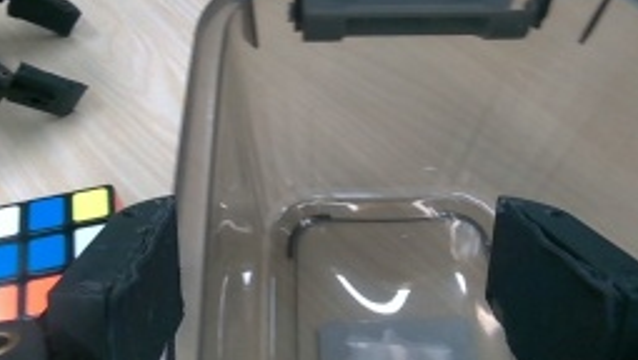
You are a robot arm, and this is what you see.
The spot at pixel 53,278 appears at a camera distance of 8.0 inches.
The distance separating the cube at 41,248 and the spot at pixel 53,278 is roughly 0.6 inches.
The cube at 41,248 sits 8.3 inches from the camera.
The camera sees the spot at pixel 163,271 at a depth of 3.3 inches.
The spot at pixel 344,313 appears at a camera distance of 10.2 inches.
